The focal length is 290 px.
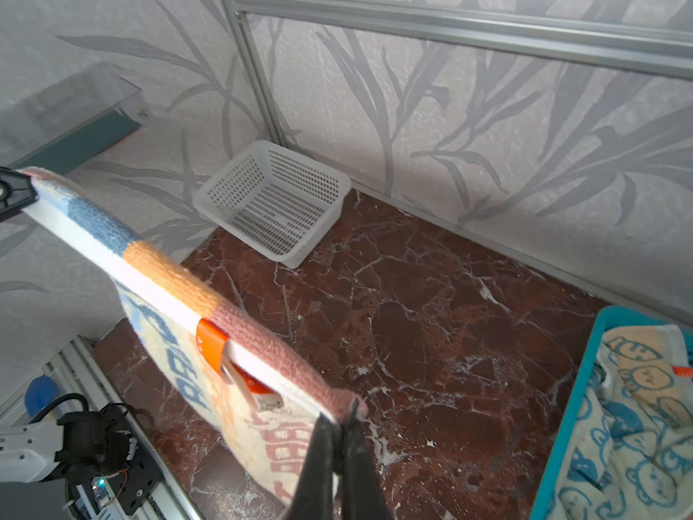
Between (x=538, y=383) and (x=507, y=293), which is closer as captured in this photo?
(x=538, y=383)

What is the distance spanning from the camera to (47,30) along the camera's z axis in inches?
18.29

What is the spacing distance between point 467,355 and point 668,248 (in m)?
0.354

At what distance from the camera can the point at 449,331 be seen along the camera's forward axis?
1.927 feet

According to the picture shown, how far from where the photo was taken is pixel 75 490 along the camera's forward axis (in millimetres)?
510

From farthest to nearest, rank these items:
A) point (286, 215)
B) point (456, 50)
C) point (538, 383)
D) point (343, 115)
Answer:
1. point (286, 215)
2. point (343, 115)
3. point (538, 383)
4. point (456, 50)

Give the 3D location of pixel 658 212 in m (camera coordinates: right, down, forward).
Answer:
(0.477, -0.069, 0.472)

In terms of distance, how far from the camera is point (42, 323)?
24.39 inches

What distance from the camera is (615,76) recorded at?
0.394m

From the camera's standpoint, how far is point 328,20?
0.546 m

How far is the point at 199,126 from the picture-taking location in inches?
28.48

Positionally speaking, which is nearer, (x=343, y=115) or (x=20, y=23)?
(x=20, y=23)

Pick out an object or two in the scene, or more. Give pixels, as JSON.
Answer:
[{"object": "orange tag", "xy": [212, 345]}]

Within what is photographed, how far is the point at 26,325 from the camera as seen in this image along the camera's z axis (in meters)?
0.598

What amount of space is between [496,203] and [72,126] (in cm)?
83.8

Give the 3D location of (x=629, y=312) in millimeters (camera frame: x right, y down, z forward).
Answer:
(429, 74, 466)

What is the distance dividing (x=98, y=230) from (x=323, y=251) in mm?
599

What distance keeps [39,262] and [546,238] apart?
104.5 cm
